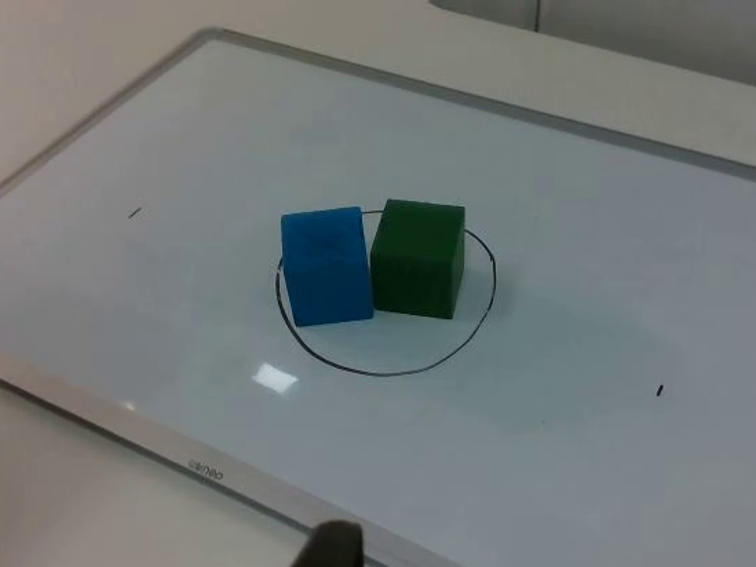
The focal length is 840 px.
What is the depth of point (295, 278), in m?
0.482
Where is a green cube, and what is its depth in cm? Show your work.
Position in the image: (417, 253)
Edges: (411, 313), (423, 202)
Size in pixels = sqrt((423 - 411)^2 + (313 - 202)^2) = 112 px
Physical size: about 6.7 cm
Distance = focal length * physical size / size in pixels = 840 * 6.7 / 112 = 50.2 cm
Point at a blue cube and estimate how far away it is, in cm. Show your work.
Position in the image: (322, 241)
Edges: (319, 210), (333, 322)
Size in pixels = sqrt((333 - 319)^2 + (322 - 210)^2) = 113 px
Physical size: about 6.8 cm
Distance = focal length * physical size / size in pixels = 840 * 6.8 / 113 = 50.5 cm
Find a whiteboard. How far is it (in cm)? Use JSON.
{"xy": [525, 475], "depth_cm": 44.1}
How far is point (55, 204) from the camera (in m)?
0.609
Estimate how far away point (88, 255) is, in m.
0.571
